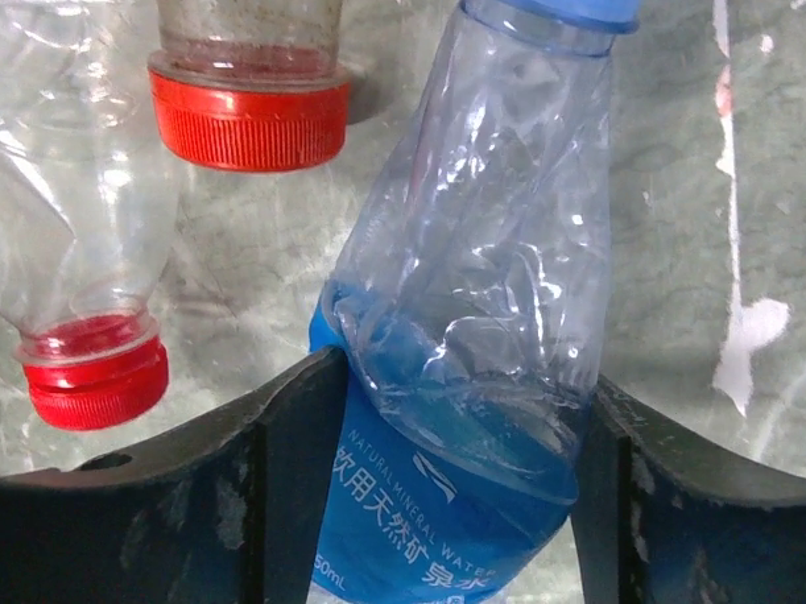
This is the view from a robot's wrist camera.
> Direction in the image for moving the red cap located at (251,132) to the blue label? Answer up or down.
down
> In the photo, does the red cap located at (251,132) need to be moved right or left to come in line with the stationary gripper?
right
> Is the bottle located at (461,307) positioned on the right or on the left of the red cap located at (251,132), as seen in the image?
right
